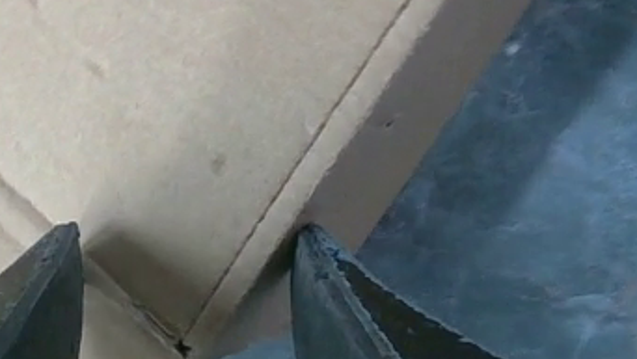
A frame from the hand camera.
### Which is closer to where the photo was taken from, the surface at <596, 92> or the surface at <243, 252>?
the surface at <243, 252>

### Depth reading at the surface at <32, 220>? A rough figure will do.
15 centimetres

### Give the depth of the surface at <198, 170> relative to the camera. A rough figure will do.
14 centimetres

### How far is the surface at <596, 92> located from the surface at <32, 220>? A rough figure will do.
12 centimetres

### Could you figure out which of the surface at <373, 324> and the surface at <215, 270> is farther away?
the surface at <215, 270>

